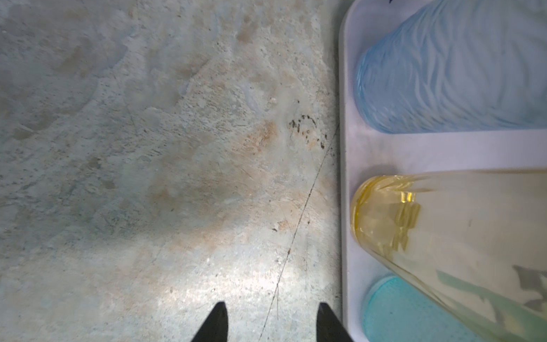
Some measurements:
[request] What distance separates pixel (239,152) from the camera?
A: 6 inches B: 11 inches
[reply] A: 6 inches
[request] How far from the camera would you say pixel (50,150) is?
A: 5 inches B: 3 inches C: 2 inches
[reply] A: 5 inches
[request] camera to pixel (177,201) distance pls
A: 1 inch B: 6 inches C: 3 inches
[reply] B: 6 inches
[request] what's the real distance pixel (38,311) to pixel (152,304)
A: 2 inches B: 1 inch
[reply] A: 2 inches
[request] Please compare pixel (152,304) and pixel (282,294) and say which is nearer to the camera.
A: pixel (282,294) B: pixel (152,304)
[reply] B: pixel (152,304)
